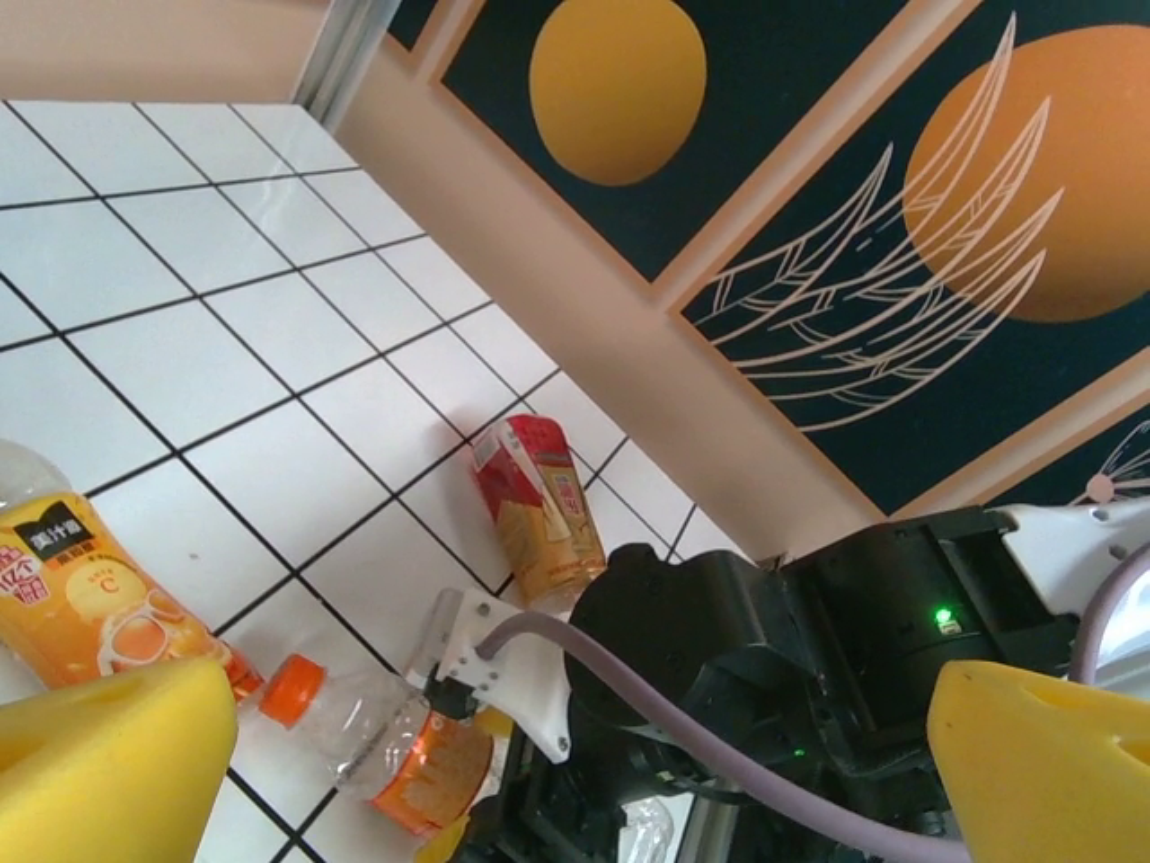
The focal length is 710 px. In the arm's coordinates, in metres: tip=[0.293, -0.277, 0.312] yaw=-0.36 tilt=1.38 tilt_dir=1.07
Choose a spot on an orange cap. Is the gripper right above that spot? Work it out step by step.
Orange cap: pixel (288, 689)
Spot straight below the gripper: below the image
Offset right in the image ≈ 0.017 m
Offset up in the image ≈ 0.127 m
Image right, in the arm's axes = (cos(yaw), sin(yaw)) = (cos(-0.36), sin(-0.36)) = (0.936, -0.352)
Image up, in the arm's axes = (-sin(yaw), cos(yaw)) = (0.352, 0.936)
Move = offset right × image right + offset up × image up = 0.017 × (0.936, -0.352) + 0.127 × (0.352, 0.936) = (0.061, 0.113) m
Goal = tip + move = (0.293, -0.277) + (0.061, 0.113) = (0.354, -0.164) m
Distance to move = √(0.061² + 0.113²) = 0.128 m
Lined up (within 0.02 m)? 0.128 ≥ 0.02, so no
